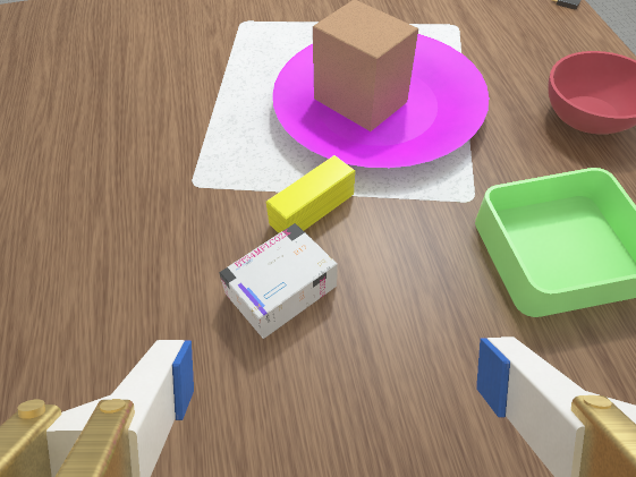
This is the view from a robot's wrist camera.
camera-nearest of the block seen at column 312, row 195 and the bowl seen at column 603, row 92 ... The block.
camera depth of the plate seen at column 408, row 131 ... 52.6 cm.
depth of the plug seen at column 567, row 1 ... 65.0 cm.
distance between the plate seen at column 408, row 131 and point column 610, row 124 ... 17.4 cm.
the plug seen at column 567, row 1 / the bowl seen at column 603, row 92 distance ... 16.8 cm.
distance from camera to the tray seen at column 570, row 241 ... 44.6 cm.
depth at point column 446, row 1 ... 66.9 cm.
